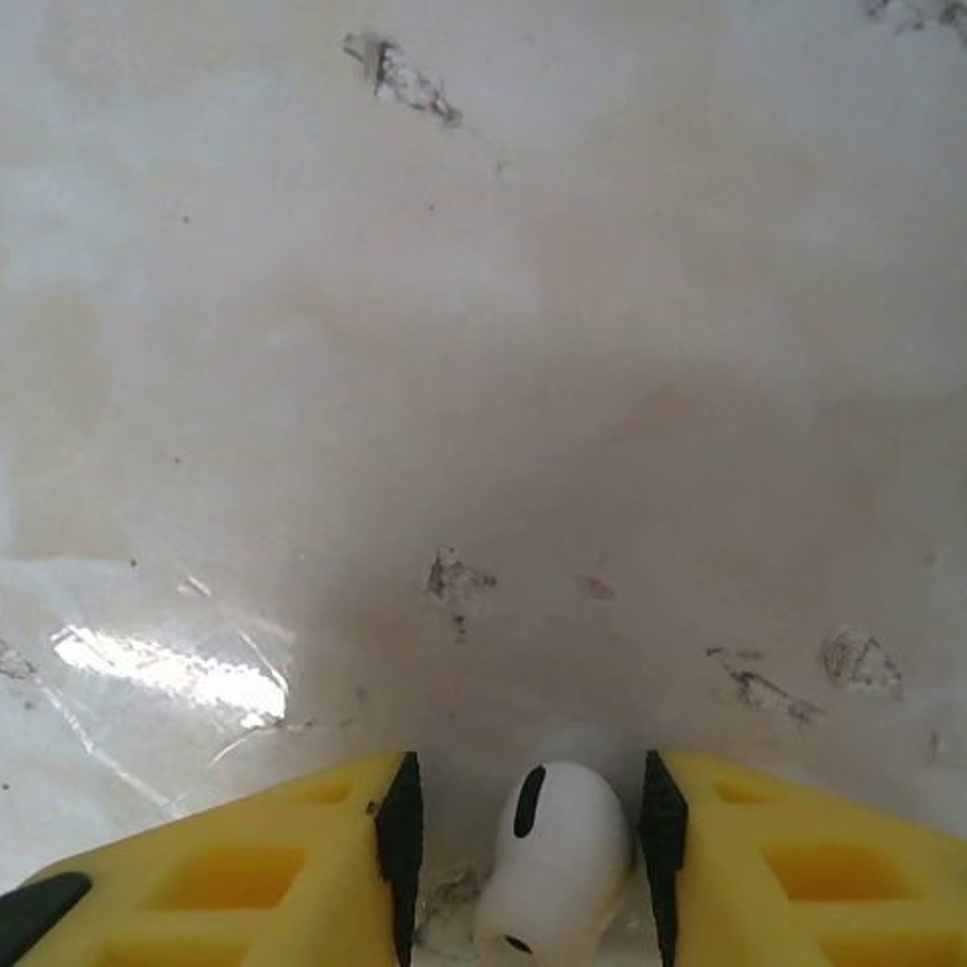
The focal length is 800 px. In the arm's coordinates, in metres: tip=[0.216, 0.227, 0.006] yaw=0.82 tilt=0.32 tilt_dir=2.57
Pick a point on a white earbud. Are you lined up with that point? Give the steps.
White earbud: at (555, 857)
Where the gripper would land: (535, 791)
Offset right in the picture ≈ 0.003 m
Offset up in the picture ≈ -0.002 m
Picture right, in the arm's axes = (cos(yaw), sin(yaw)) = (cos(0.82), sin(0.82)) = (0.682, 0.731)
Picture up, in the arm's axes = (-sin(yaw), cos(yaw)) = (-0.731, 0.682)
Move = offset right * picture right + offset up * picture up = 0.003 * (0.682, 0.731) + (-0.002) * (-0.731, 0.682) = (0.004, 0.001) m
Goal = tip + move = (0.216, 0.227) + (0.004, 0.001) = (0.220, 0.228) m
Distance to move = sqrt(0.004^2 + 0.001^2) = 0.004 m
Lined up (within 0.02 m)? 0.004 < 0.02, so yes
